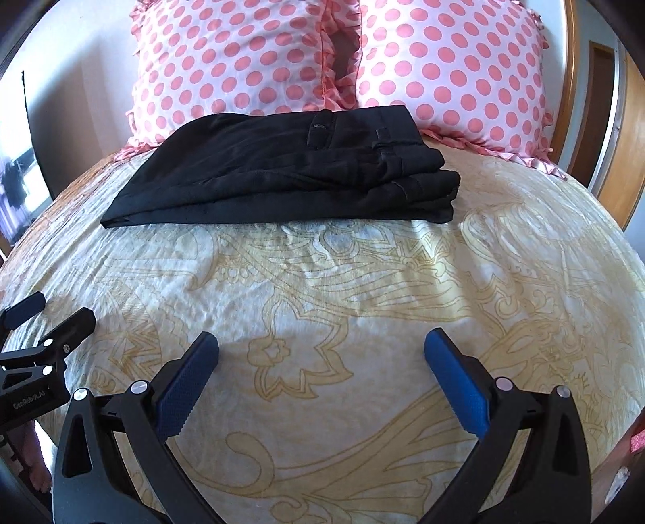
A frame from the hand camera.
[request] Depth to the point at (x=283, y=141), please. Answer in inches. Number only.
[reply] 9.1
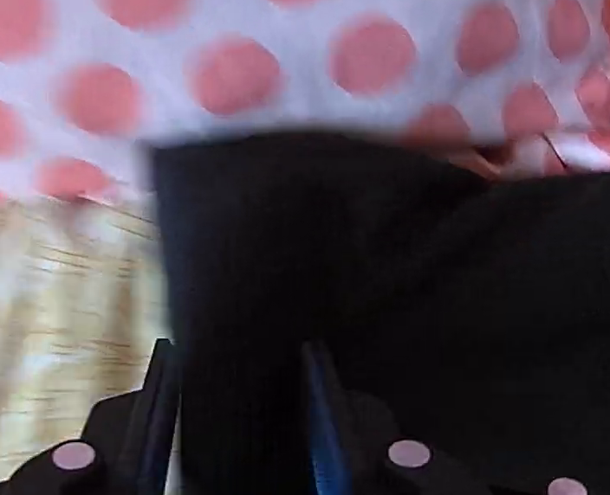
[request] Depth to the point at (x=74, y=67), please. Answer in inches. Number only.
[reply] 5.9
